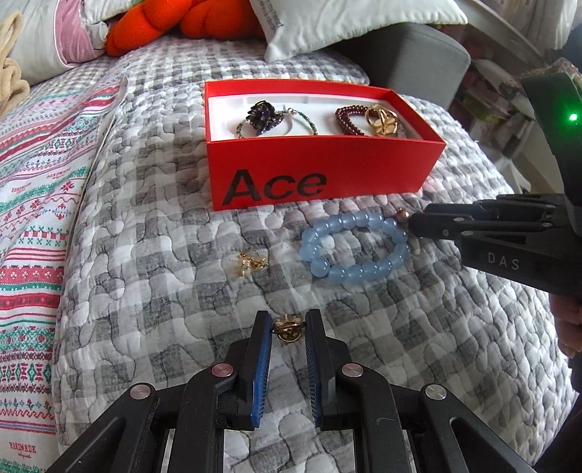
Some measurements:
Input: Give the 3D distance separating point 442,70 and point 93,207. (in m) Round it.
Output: 0.58 m
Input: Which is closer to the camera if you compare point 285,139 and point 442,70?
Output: point 285,139
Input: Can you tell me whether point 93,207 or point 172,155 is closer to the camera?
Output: point 93,207
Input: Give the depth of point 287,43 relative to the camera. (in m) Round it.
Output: 0.37 m
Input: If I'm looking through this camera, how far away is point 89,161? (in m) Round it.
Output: 0.24 m
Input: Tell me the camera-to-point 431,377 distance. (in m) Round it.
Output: 0.13 m
